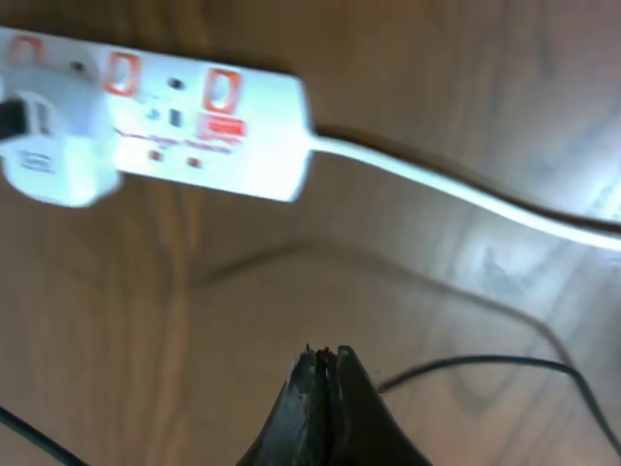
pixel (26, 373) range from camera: 35.0 cm
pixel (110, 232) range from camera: 28.7 cm
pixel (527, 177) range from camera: 23.3 cm
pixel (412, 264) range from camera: 26.4 cm
